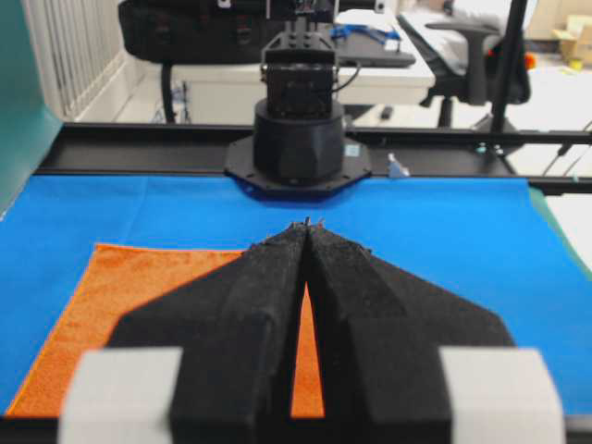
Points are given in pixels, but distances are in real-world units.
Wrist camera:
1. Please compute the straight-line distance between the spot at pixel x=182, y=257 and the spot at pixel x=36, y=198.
About 25.4 cm apart.
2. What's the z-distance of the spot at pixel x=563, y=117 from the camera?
It's about 310.6 cm away.
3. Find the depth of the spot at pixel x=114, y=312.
58.0 cm or so.
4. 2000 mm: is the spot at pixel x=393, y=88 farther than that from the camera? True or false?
False
